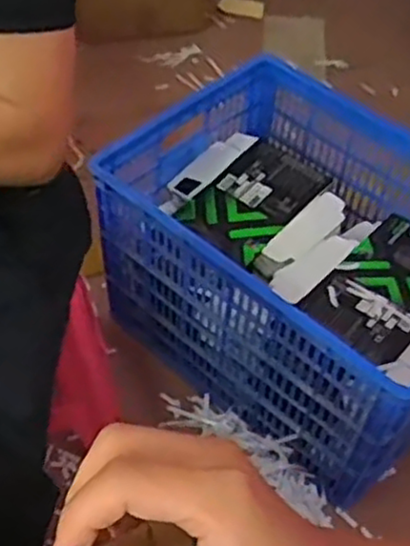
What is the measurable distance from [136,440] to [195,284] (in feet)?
3.163

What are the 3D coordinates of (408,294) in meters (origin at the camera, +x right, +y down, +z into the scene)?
(0.361, 0.042, 1.298)

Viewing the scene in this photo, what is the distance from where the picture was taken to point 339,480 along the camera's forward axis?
1.260 meters

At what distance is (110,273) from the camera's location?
1.460 metres

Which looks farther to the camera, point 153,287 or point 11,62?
point 153,287

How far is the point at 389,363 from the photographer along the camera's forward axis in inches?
45.09

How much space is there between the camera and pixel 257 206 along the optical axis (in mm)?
1433

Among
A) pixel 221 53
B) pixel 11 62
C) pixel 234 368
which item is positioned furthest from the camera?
pixel 221 53

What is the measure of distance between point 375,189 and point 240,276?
533 millimetres

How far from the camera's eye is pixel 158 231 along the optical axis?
124.6 centimetres

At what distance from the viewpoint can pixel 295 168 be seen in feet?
4.812

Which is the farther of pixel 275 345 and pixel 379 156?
pixel 379 156

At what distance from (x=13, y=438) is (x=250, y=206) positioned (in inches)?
31.92

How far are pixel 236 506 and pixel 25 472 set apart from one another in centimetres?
52.4

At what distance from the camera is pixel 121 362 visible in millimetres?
1478

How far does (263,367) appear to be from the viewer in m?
1.248

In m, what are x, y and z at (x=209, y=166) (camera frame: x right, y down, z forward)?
(0.008, -0.208, 1.476)

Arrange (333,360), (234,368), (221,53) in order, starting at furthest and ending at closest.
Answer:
(221,53)
(234,368)
(333,360)

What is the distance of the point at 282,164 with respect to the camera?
57.85 inches

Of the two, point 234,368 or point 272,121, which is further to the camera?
point 272,121

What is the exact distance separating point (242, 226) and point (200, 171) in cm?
15.7

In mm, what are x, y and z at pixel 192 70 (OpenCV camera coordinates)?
(-40, -586, 2226)

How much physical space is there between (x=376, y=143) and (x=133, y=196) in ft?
1.745
